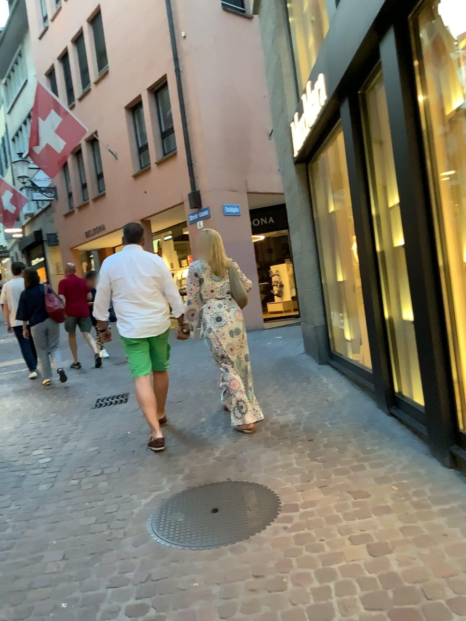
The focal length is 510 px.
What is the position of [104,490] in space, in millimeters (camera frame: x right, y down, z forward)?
(-815, 1190, 3266)

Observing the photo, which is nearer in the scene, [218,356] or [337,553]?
[337,553]

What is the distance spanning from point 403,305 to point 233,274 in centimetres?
136

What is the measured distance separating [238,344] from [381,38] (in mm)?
2366

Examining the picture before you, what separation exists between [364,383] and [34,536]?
3.07m

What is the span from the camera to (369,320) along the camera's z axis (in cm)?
409

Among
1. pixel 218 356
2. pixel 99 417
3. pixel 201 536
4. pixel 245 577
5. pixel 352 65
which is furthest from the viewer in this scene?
pixel 99 417

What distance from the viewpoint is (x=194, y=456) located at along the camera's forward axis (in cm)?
367

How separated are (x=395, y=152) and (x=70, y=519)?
9.27ft

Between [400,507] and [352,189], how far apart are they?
2.39 m

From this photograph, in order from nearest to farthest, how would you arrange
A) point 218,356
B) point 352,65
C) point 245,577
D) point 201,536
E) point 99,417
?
point 245,577 < point 201,536 < point 352,65 < point 218,356 < point 99,417

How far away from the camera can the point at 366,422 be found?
3826 mm

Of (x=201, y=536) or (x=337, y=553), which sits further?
(x=201, y=536)

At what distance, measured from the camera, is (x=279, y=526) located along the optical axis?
255 cm

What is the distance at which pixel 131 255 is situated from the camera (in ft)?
13.2

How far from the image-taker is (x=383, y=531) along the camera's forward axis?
235 centimetres

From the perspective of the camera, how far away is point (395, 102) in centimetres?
288

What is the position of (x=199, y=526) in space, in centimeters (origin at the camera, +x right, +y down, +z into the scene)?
(-17, 116, 265)

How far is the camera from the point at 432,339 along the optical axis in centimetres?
290

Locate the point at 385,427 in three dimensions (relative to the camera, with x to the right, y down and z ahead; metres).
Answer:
(1.10, 0.88, 3.66)

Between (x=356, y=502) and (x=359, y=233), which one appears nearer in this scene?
(x=356, y=502)

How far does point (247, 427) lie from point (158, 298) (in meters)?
1.23

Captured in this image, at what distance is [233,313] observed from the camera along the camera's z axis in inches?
164
